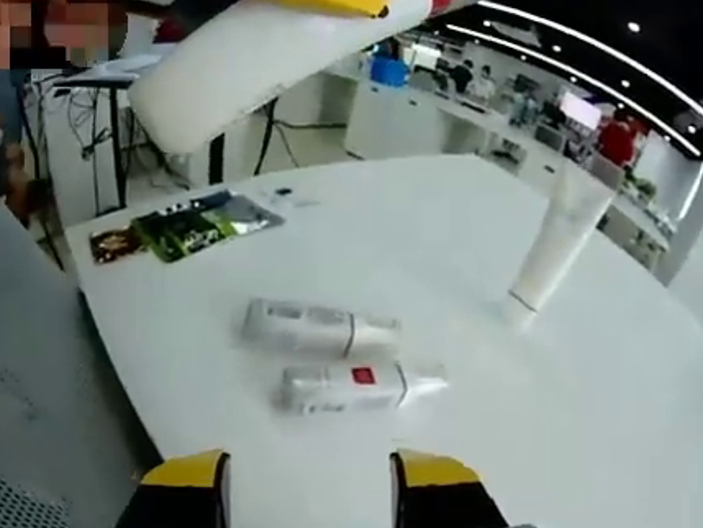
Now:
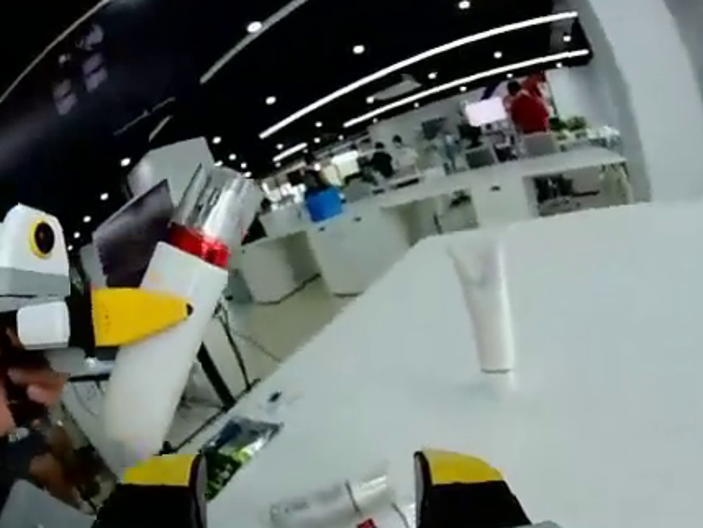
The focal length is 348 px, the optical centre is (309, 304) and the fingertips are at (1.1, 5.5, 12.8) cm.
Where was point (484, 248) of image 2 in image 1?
[587, 195]
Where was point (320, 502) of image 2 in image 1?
[313, 319]
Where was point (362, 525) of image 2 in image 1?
[358, 371]
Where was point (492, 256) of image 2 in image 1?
[594, 205]
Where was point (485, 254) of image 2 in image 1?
[587, 200]
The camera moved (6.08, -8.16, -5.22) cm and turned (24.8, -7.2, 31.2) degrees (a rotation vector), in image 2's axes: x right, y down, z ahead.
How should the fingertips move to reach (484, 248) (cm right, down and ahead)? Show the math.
Match in image 1: (587, 195)
Lens distortion: too large to triangulate
Depth by eye ~ 30.9 cm
Right of the camera ~ 17.2 cm
Down from the camera ~ -5.5 cm
Offset = (right, down, depth) - fingertips = (17.2, -5.5, 30.9) - (1.1, 5.5, 12.8) = (16.1, -11.0, 18.1) cm
Would the fingertips close on that exact spot? no
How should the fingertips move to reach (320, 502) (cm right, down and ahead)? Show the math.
Match in image 1: (313, 319)
Lens distortion: significant, but it mostly cancels in the depth
Without the rotation = (313, 319) rotated by (-24.8, 7.2, -31.2) degrees = (411, 458)
Shift in x = 411 - 320 = 91 px
Pixels from centre = 411 - 309 = 102 px
Depth = (focal length * move right - pixels from centre * move ahead) / shift = (348 * 6.08 - 102 * (-5.22)) / 91 = (2115.84 - (-532.44)) / 91 = 2648.28 / 91 = 29.1 cm
Right of the camera ~ 1.0 cm
Down from the camera ~ 18.8 cm
Offset = (right, down, depth) - fingertips = (1.0, 18.8, 29.1) - (1.1, 5.5, 12.8) = (-0.1, 13.3, 16.3) cm
Would the fingertips close on that exact spot? no
